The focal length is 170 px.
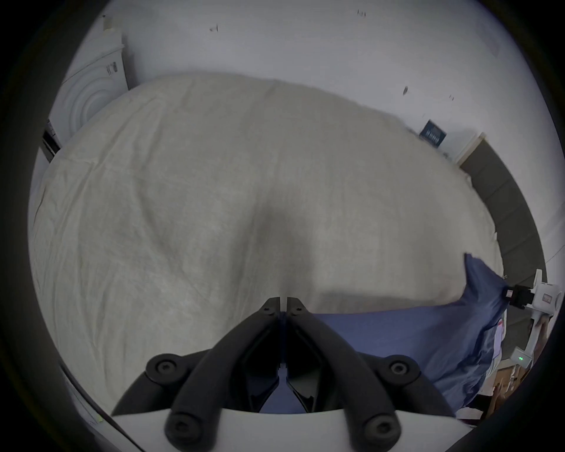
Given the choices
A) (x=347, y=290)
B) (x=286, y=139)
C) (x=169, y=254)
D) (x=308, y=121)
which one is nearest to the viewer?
(x=169, y=254)

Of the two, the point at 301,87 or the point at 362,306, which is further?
the point at 301,87

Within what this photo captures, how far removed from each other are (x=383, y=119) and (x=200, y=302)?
0.814 meters

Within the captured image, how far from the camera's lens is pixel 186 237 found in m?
0.174

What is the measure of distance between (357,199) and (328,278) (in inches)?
5.50

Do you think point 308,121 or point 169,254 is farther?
point 308,121

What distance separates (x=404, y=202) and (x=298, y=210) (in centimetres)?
23.2

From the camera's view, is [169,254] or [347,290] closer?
[169,254]

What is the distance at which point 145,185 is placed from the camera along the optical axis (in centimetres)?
19.1

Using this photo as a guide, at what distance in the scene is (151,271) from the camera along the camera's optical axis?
14.8 centimetres

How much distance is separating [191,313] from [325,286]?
150 mm

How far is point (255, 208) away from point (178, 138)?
0.220 metres

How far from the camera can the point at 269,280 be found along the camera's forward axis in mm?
172

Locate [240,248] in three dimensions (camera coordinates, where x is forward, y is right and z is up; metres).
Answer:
(0.181, -0.047, -0.025)

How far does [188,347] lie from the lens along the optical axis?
0.123 metres

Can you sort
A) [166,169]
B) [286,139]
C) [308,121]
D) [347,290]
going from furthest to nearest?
[308,121] > [286,139] > [166,169] > [347,290]

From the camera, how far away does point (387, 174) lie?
30.4 centimetres

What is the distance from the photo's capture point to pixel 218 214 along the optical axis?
0.194 metres

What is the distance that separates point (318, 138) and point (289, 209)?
196mm

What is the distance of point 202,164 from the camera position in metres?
0.224

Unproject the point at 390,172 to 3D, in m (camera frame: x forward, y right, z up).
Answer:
(0.311, 0.238, 0.120)

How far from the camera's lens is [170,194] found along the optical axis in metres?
0.193

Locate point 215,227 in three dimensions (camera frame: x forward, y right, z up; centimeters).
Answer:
(18.6, -8.0, -0.1)
